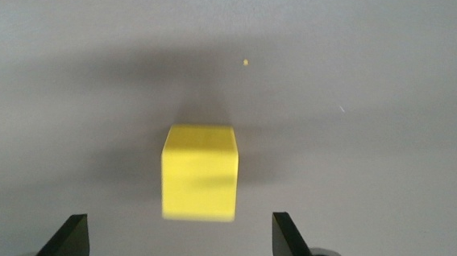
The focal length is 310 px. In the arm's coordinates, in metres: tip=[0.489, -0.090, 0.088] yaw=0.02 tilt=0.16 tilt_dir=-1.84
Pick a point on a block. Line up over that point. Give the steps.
Block: at (199, 171)
Spot straight below the gripper: (186, 178)
Gap right in the image ≈ 0.008 m
Gap up in the image ≈ 0.005 m
Image right, in the arm's axes = (cos(yaw), sin(yaw)) = (cos(0.02), sin(0.02)) = (1.000, 0.020)
Image up, in the arm's axes = (-sin(yaw), cos(yaw)) = (-0.020, 1.000)
Move = gap right × image right + gap up × image up = 0.008 × (1.000, 0.020) + 0.005 × (-0.020, 1.000) = (0.008, 0.005) m
New position = tip + move = (0.489, -0.090) + (0.008, 0.005) = (0.497, -0.085) m
Distance to move = √(0.008² + 0.005²) = 0.009 m
Already lined up (within 0.02 m)? 0.009 < 0.02, so yes
